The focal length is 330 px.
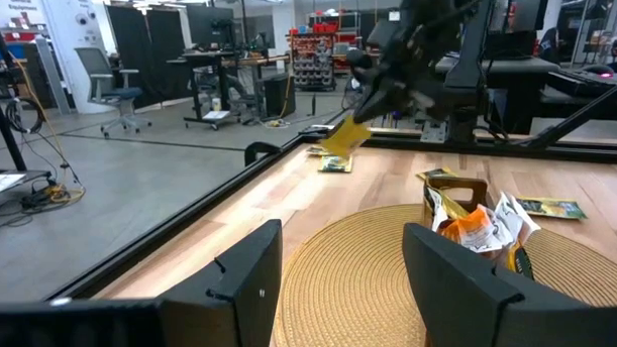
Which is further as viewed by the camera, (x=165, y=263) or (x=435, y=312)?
(x=165, y=263)

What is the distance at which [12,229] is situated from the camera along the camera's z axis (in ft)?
6.735

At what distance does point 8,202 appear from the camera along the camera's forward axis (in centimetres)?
241.1

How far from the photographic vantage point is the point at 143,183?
2.545 meters

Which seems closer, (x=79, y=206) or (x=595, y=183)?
(x=595, y=183)

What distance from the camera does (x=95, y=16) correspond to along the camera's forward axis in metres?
3.972

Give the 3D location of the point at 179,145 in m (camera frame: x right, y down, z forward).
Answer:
(-1.290, -0.277, 3.302)

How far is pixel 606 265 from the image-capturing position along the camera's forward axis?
1.090ft

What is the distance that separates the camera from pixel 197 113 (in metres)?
4.056

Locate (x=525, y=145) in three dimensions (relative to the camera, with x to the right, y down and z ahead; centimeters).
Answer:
(43.5, -5.6, 64.0)

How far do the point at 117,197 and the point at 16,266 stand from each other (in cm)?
73.6

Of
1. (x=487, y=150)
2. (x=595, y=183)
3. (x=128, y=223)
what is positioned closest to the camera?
(x=595, y=183)

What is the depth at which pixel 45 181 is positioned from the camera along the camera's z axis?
2699 millimetres

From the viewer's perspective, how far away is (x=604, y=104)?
593 millimetres

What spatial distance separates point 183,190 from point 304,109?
2.316 metres

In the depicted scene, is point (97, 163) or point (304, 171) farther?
point (97, 163)

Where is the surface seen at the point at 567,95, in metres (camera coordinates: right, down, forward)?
(0.752, -0.228, 0.924)

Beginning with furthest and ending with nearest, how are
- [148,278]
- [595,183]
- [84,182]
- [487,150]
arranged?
[84,182] > [487,150] > [595,183] > [148,278]

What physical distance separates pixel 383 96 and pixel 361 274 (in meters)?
0.244

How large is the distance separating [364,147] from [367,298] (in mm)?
445

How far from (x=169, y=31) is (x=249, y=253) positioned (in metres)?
4.794

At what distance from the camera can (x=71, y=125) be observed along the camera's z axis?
4.117m

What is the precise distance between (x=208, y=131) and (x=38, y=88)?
6.969 ft
